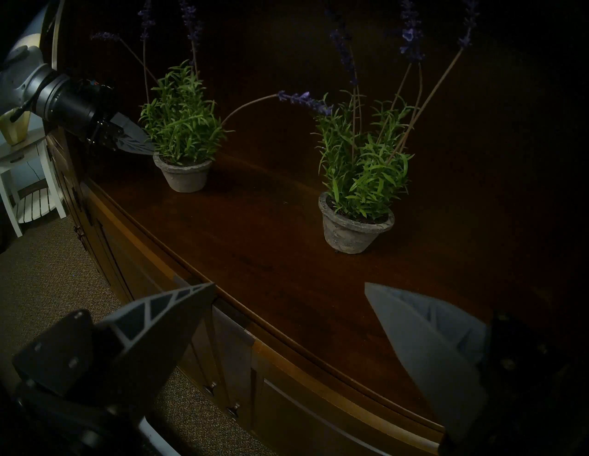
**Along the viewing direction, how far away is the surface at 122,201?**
Around 33.3 centimetres.

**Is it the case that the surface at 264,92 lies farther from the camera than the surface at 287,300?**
Yes.

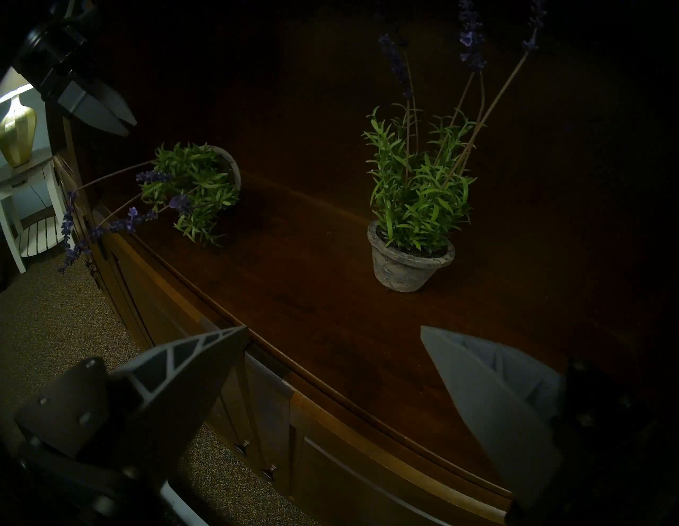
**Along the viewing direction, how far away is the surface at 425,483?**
Around 15.9 centimetres.

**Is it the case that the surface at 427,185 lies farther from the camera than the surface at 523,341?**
No.

